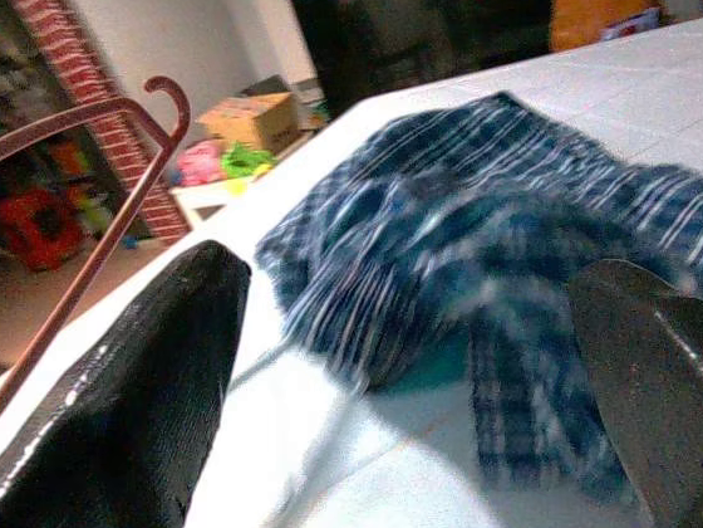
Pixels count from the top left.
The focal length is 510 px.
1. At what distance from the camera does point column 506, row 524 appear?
17.9 centimetres.
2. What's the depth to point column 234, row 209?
61.0 centimetres.
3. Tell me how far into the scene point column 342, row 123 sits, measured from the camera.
80.3 centimetres.
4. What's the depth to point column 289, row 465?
23.5 centimetres.
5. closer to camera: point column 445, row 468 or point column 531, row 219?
Point column 531, row 219.
